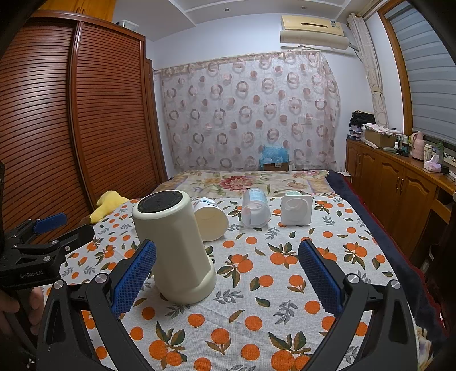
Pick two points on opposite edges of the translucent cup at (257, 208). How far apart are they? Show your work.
Physical size ≈ 5.4 cm
Edge pixels: (241, 208), (269, 208)
Size in pixels = 269 - 241 = 28 px
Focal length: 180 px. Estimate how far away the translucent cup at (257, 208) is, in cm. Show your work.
Depth = focal length * physical size / size in pixels = 180 * 5.4 / 28 = 34.7 cm
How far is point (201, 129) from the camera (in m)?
2.201
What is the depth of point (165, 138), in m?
2.327
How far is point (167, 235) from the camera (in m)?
0.165
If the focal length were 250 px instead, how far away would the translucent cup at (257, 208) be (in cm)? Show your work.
Depth = focal length * physical size / size in pixels = 250 * 5.4 / 28 = 48.2 cm
